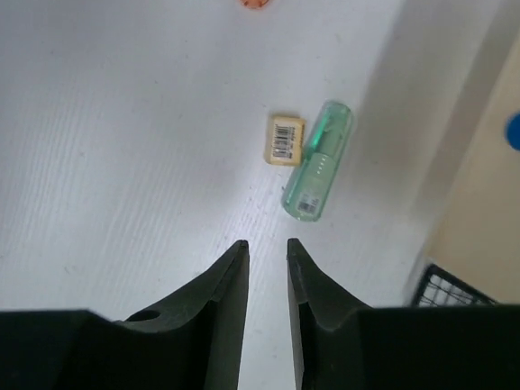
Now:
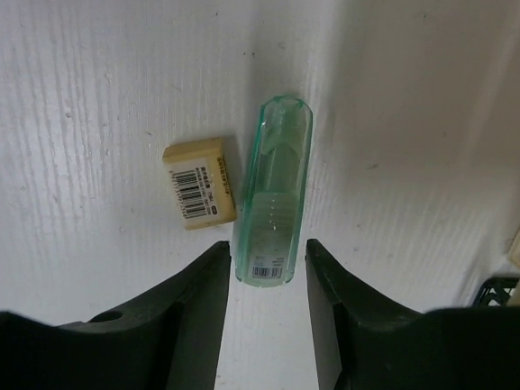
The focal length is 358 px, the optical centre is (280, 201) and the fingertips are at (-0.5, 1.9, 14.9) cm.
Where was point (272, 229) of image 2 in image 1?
[317, 177]
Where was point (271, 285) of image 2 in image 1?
[307, 220]
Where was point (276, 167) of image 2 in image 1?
[328, 141]
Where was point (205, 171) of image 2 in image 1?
[293, 130]
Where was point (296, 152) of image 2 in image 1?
[341, 135]
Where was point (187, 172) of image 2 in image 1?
[284, 127]
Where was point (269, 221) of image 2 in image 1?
[317, 172]
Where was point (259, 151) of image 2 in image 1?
[322, 128]
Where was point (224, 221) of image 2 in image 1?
[293, 164]
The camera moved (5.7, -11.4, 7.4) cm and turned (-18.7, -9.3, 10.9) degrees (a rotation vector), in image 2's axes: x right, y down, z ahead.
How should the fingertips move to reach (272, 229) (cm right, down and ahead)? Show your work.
Same point in image 1: (317, 177)
Lens distortion: small
Without the rotation = (317, 177) rotated by (18.7, 9.3, -10.9) degrees = (365, 36)
Parallax in y = 36 - 229 = -193 px
Pixels from centre = 36 - 201 = -165 px
Depth = (focal length * move down - pixels from centre * move ahead) / parallax = (358 * (-11.4) - (-165) * 7.4) / (-193) = (-4081.2 - (-1221)) / (-193) = -2860.2 / (-193) = 14.8 cm
Right of the camera = (x - centre x) * depth / focal length = (272 - 280) * 14.8 / 358 = -0.3 cm
Down from the camera = (y - centre y) * depth / focal length = (229 - 201) * 14.8 / 358 = 1.2 cm
Offset = (right, down, depth) - fingertips = (-0.3, 1.2, 14.8) - (-0.5, 1.9, 14.9) = (0.2, -0.7, -0.1) cm
Is that point where the fingertips would close? maybe
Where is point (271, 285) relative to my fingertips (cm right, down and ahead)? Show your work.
Same point in image 1: (307, 220)
Lens distortion: small
Without the rotation = (307, 220) rotated by (18.7, 9.3, -10.9) degrees = (361, 88)
Parallax in y = 88 - 285 = -197 px
Pixels from centre = 88 - 201 = -113 px
Depth = (focal length * move down - pixels from centre * move ahead) / parallax = (358 * (-11.4) - (-113) * 7.4) / (-197) = (-4081.2 - (-836.2)) / (-197) = -3245 / (-197) = 16.5 cm
Right of the camera = (x - centre x) * depth / focal length = (271 - 280) * 16.5 / 358 = -0.4 cm
Down from the camera = (y - centre y) * depth / focal length = (285 - 201) * 16.5 / 358 = 3.9 cm
Offset = (right, down, depth) - fingertips = (-0.4, 3.9, 16.5) - (-0.5, 1.9, 14.9) = (0.1, 2.0, 1.6) cm
Is that point where the fingertips would close? no
